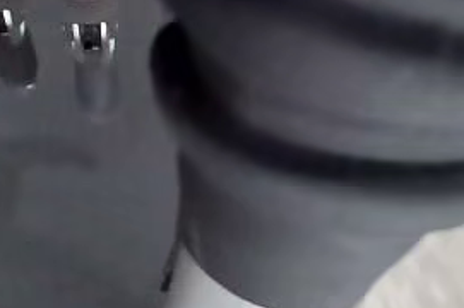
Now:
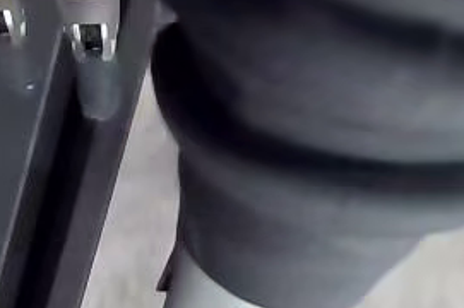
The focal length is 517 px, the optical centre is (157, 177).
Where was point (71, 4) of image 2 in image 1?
on the gripper
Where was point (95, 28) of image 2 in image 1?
on the gripper
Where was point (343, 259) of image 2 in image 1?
on the gripper
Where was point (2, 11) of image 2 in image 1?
on the gripper
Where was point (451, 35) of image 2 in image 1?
on the gripper
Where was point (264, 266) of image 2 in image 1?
on the gripper
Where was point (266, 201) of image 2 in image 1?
on the gripper
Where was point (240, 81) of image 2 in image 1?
on the gripper
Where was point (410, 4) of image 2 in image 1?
on the gripper
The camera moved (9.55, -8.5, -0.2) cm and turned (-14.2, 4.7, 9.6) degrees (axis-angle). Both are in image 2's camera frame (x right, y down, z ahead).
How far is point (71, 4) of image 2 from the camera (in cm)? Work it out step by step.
In image 1: it moves with the camera, so can't triangulate
Estimated depth ≈ 13.3 cm
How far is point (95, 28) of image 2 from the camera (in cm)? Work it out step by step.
In image 1: it moves with the camera, so can't triangulate
Estimated depth ≈ 13.9 cm
